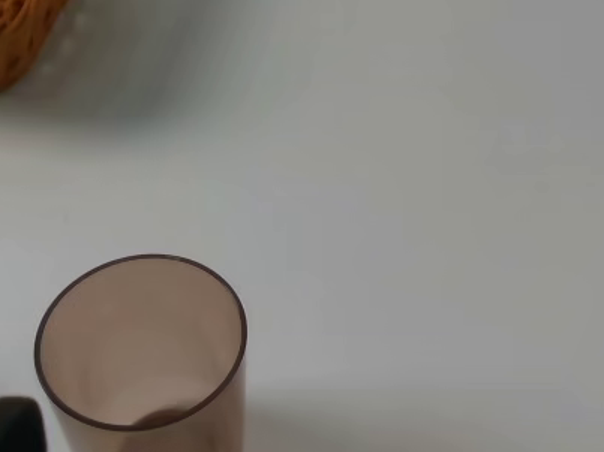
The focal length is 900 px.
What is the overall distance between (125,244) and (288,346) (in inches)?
3.92

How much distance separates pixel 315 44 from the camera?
1.839ft

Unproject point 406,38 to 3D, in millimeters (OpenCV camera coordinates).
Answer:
(67, -120, 569)

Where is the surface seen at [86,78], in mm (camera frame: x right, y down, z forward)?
(-124, -86, 532)

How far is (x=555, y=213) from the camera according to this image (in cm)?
47.9

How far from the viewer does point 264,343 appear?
0.422m

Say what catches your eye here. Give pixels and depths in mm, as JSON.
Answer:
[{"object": "brown cup", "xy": [144, 383], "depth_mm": 393}]

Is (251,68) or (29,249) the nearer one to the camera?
(29,249)

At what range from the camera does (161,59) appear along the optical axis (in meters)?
0.545

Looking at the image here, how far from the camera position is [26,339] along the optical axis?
42.1 cm

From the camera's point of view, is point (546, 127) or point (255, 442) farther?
point (546, 127)

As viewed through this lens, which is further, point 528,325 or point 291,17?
point 291,17

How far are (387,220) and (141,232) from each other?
12.5 cm

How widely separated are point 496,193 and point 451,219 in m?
0.033

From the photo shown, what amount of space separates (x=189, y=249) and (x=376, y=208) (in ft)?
0.327

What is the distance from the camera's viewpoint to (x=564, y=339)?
0.429m

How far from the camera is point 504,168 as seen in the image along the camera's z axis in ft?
1.637

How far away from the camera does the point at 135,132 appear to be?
50.6cm
